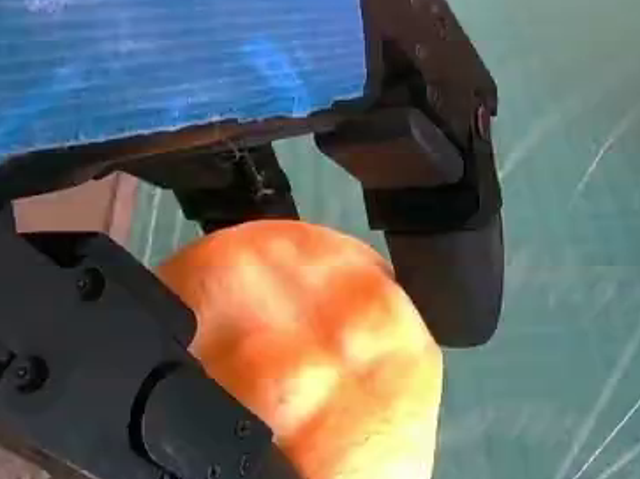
How much distance lies between the surface at column 623, row 157 and the surface at column 617, row 414, point to point?
4.1 inches
Tell me how far into the scene the surface at column 480, row 444 sits, measured from the camera.
7.9 inches
6 inches — is the surface at column 617, row 414 closer than that to the camera?
no
